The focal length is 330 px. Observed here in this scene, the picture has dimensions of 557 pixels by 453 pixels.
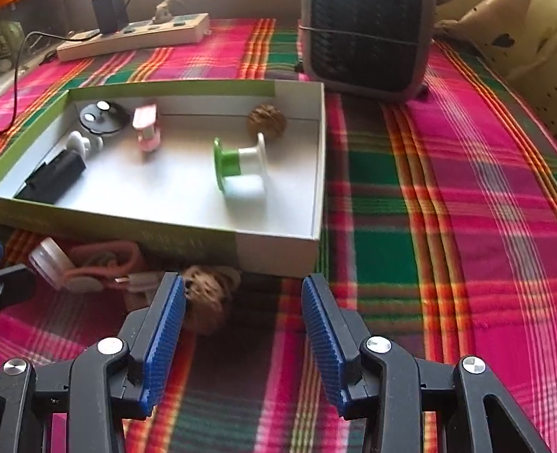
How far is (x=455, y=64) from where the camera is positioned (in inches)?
14.37

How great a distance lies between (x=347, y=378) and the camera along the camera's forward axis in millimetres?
74

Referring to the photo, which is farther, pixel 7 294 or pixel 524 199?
pixel 524 199

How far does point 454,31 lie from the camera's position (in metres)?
0.40

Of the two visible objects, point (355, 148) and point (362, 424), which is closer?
point (362, 424)

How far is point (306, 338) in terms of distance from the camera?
5.94 inches

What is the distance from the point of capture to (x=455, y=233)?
0.19 metres

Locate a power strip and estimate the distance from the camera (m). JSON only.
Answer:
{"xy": [136, 36], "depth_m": 0.382}

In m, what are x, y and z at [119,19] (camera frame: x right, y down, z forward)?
(-0.234, -0.311, 0.386)

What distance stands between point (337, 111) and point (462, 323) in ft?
0.64

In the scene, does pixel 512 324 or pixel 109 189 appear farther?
pixel 109 189

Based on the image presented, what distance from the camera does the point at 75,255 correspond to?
0.16 metres

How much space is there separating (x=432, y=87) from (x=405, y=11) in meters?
0.12

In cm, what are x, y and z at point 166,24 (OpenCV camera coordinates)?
(-15.4, -28.7, 39.0)

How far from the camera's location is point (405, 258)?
0.581ft

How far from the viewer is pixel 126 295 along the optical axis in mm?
149

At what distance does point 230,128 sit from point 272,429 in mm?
209

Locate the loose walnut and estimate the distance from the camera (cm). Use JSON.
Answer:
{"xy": [208, 295], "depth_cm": 13.6}

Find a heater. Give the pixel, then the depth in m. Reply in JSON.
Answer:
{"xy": [367, 26], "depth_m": 0.226}

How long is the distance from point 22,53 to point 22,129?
0.34 m
